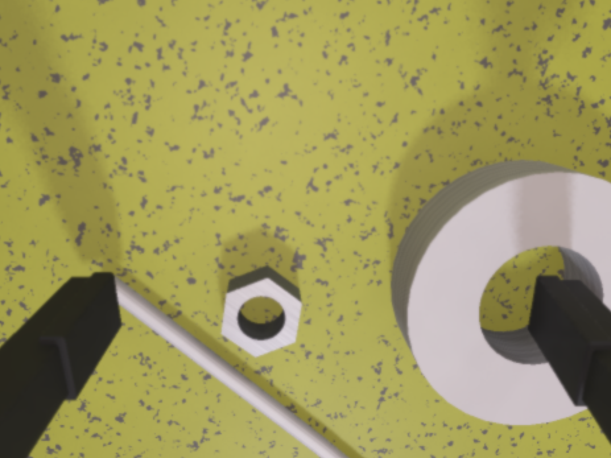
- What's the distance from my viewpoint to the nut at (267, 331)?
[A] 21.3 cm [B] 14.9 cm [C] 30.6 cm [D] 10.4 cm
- B
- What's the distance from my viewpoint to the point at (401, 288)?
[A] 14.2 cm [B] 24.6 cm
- A
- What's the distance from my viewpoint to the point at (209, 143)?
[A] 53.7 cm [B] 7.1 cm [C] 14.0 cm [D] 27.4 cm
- C
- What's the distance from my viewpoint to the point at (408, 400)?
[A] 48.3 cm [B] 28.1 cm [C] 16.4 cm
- C
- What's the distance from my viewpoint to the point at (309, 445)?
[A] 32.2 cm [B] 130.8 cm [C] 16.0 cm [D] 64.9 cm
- C
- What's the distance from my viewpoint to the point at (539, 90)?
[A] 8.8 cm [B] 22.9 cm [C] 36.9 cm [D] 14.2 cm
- D
